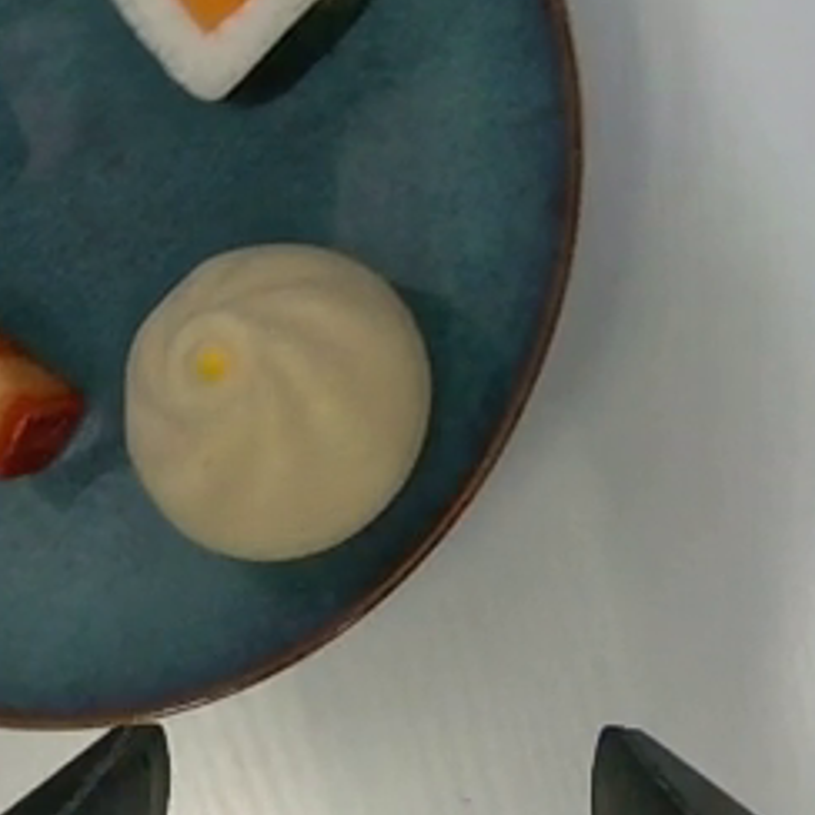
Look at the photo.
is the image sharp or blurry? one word Blurry
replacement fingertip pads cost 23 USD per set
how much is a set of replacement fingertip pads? A set costs 23 USD.
Quick check: width of the beige bun at pixel (278, 399) (centimetres)? 5.5 cm
Tell me how far into the scene the beige bun at pixel (278, 399) sits, measured from the camera. Measure in centimetres. 22.3 cm
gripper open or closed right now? It's open, with the two fingertips well apart.
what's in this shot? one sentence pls A blue-green plate with a brown rim sits on a pale surface, holding a round cream bun with a swirled top, part of a sushi-like piece and part of a reddish-brown item, with two dark gripper tips at the bottom edge.
